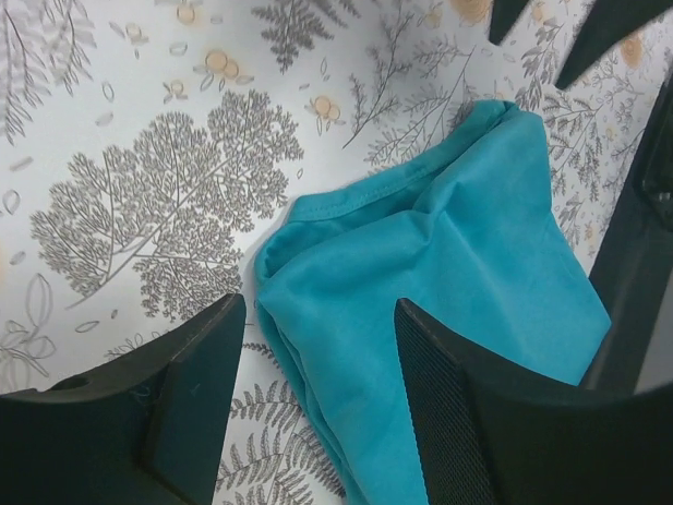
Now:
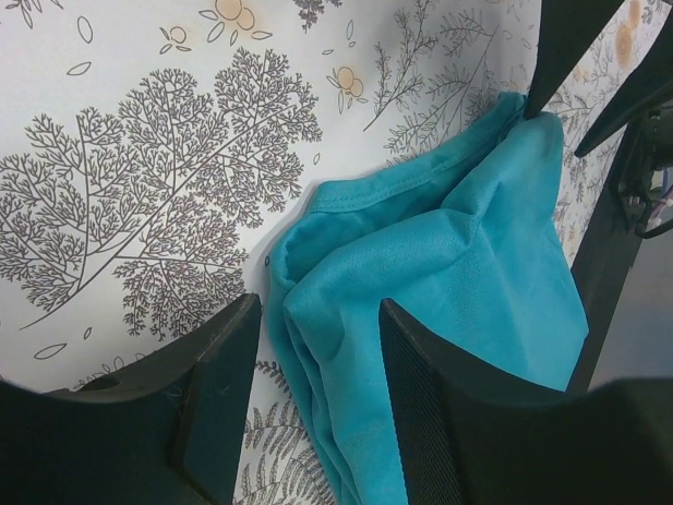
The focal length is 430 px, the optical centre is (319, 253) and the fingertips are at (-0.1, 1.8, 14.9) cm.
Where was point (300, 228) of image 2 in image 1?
[279, 236]
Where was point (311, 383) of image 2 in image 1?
[298, 366]
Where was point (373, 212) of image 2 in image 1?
[350, 218]
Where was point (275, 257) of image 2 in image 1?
[258, 259]
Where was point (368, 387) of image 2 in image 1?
[345, 368]
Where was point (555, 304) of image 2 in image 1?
[563, 296]
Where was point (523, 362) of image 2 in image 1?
[516, 349]
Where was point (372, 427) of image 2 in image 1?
[353, 405]
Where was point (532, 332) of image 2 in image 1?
[533, 323]
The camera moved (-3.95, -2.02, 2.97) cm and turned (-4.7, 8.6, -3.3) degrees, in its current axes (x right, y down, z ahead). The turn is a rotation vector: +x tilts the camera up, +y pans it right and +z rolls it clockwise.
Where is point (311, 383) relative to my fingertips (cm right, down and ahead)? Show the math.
Same point in image 1: (298, 366)
Lens distortion: small
Corrected for the turn = (298, 366) rotated by (4.7, -8.6, 3.3) degrees = (228, 328)
Disparity in x = 228 - 311 = -83 px
Pixels from centre = 228 - 319 = -91 px
Depth = (focal length * move right - pixels from centre * move ahead) / disparity = (430 * (-3.95) - (-91) * 2.97) / (-83) = (-1698.5 - (-270.27)) / (-83) = -1428.23 / (-83) = 17.2 cm
Right of the camera = (x - centre x) * depth / focal length = (311 - 319) * 17.2 / 430 = -0.3 cm
Down from the camera = (y - centre y) * depth / focal length = (383 - 253) * 17.2 / 430 = 5.2 cm
Offset = (right, down, depth) - fingertips = (-0.3, 5.2, 17.2) - (-0.1, 1.8, 14.9) = (-0.2, 3.4, 2.3) cm
Between the fingers? no
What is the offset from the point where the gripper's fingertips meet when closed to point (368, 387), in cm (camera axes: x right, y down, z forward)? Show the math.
Same point in image 1: (345, 368)
Lens distortion: small
Corrected for the turn = (345, 368) rotated by (4.7, -8.6, 3.3) degrees = (275, 331)
Disparity in x = 275 - 368 = -93 px
Pixels from centre = 275 - 319 = -44 px
Depth = (focal length * move right - pixels from centre * move ahead) / disparity = (430 * (-3.95) - (-44) * 2.97) / (-93) = (-1698.5 - (-130.68)) / (-93) = -1567.82 / (-93) = 16.9 cm
Right of the camera = (x - centre x) * depth / focal length = (368 - 319) * 16.9 / 430 = 1.9 cm
Down from the camera = (y - centre y) * depth / focal length = (387 - 253) * 16.9 / 430 = 5.3 cm
Offset = (right, down, depth) - fingertips = (1.9, 5.3, 16.9) - (-0.1, 1.8, 14.9) = (2.0, 3.5, 2.0) cm
Between the fingers? no
